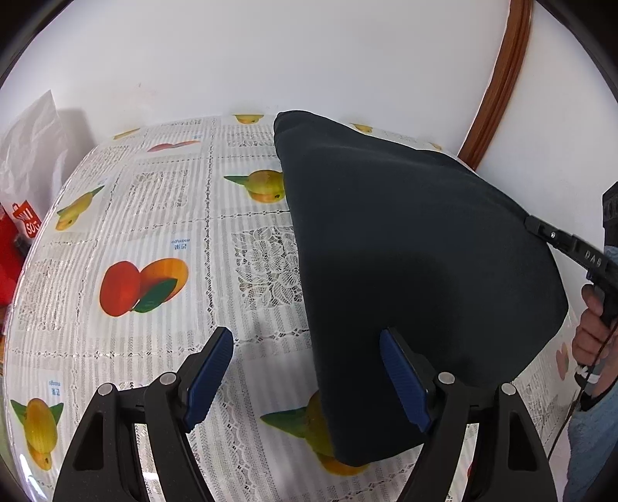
Q1. Please identify which of the dark navy garment seen at column 406, row 270 and the fruit-print tablecloth seen at column 155, row 239 is nearest the camera. Use a full sentence.
A1. The dark navy garment seen at column 406, row 270 and the fruit-print tablecloth seen at column 155, row 239 differ in depth, and the closer of them is the dark navy garment.

Q2. How far away from the viewer does point column 394, row 295 sit? Use a full sentence.
A2. Point column 394, row 295 lies at roughly 12.4 centimeters from the camera.

Q3. depth from camera for point column 235, row 337
Use a full sentence.
A3. Relative to the camera, point column 235, row 337 sits at a depth of 14.5 centimeters.

Q4. How far would I have to move to get from the dark navy garment seen at column 406, row 270 to the fruit-print tablecloth seen at column 155, row 239 in a straight line? Use a full sentence.
A4. The vector from the dark navy garment seen at column 406, row 270 to the fruit-print tablecloth seen at column 155, row 239 has a length of 20.0 centimeters.

Q5. Work out how far point column 177, row 92 is from the camera's viewpoint. Use a full sentence.
A5. The distance between the lens and point column 177, row 92 is 29.5 centimeters.

Q6. Need the closer of point column 339, row 87 and point column 266, row 175 to the camera. Use a full sentence.
A6. Comparing how far point column 339, row 87 and point column 266, row 175 are from the camera, the nearer is point column 266, row 175.

Q7. Distance between point column 235, row 337 and point column 177, row 92 please
Use a full sentence.
A7. A straight line from point column 235, row 337 to point column 177, row 92 would be 43.0 centimeters long.

Q8. Measure point column 394, row 295 to point column 266, row 175, straight line. Use a full sentence.
A8. Point column 394, row 295 and point column 266, row 175 sit about 20.5 centimeters from each other.

